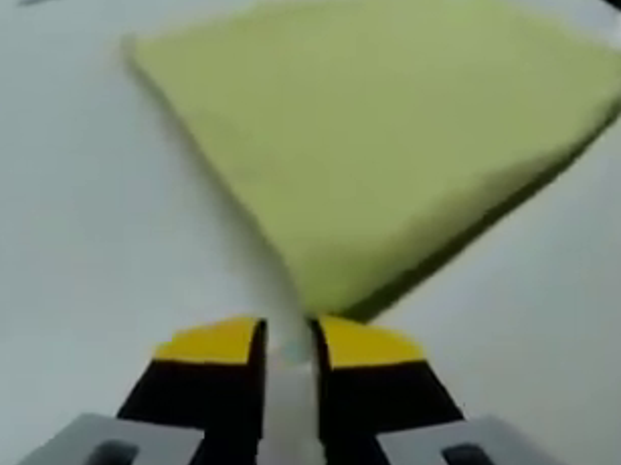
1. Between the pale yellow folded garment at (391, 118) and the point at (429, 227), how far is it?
Around 0.069 m.
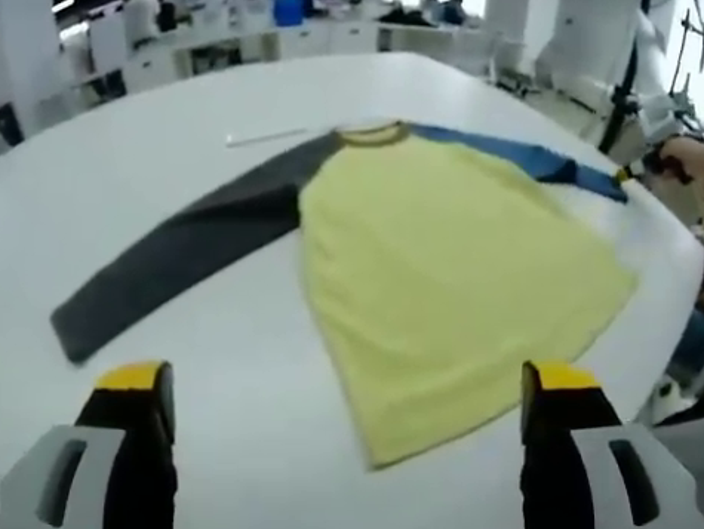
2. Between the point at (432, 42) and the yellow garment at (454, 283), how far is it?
Around 2.932 m.
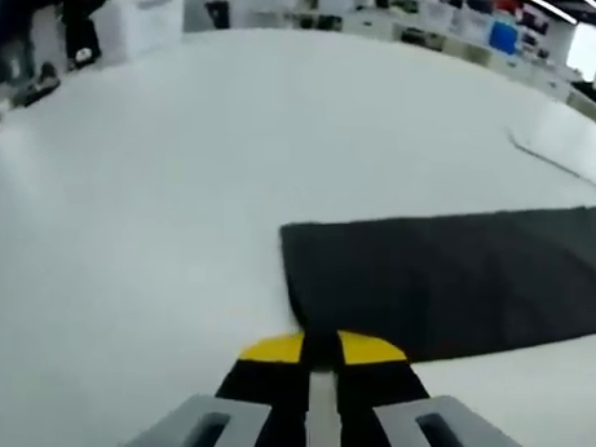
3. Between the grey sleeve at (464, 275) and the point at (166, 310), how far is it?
Around 0.171 m.
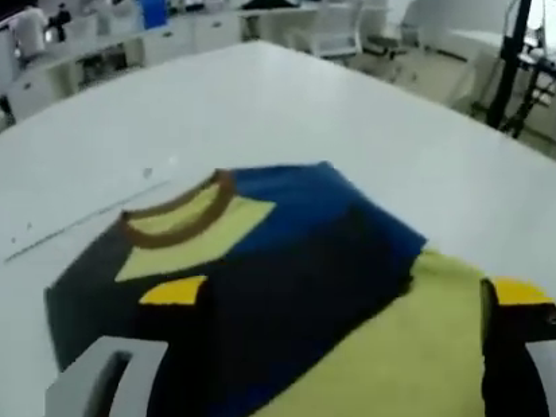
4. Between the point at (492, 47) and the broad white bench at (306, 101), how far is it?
Around 1.521 m.
